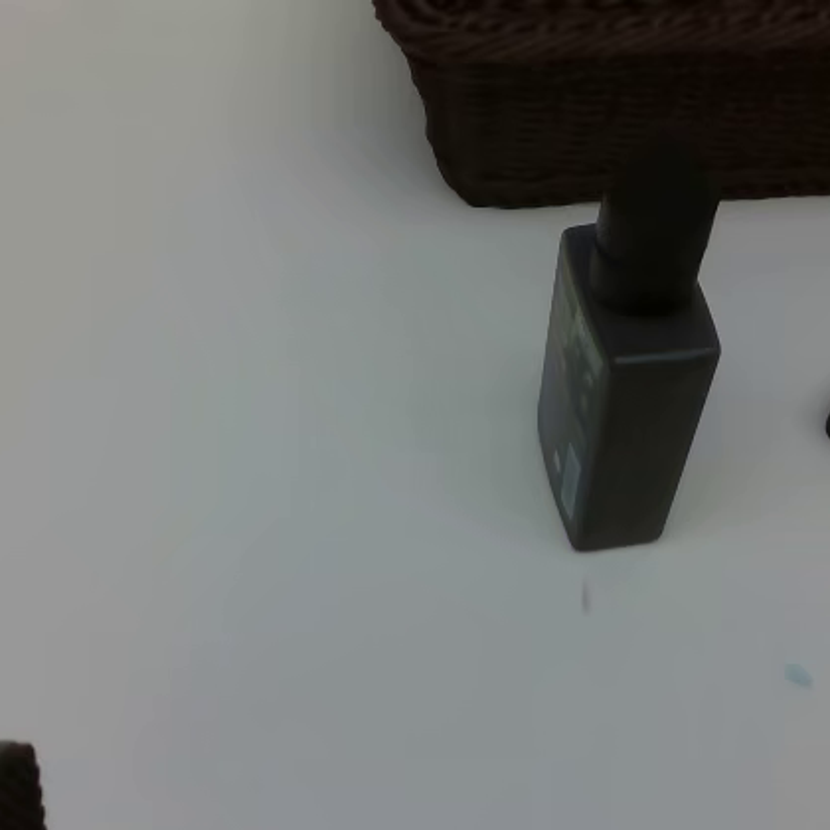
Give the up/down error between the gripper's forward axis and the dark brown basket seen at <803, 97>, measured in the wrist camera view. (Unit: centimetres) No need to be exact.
up: 3cm
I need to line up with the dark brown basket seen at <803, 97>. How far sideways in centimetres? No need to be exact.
right: 15cm
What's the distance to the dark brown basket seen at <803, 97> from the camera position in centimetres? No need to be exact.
47cm
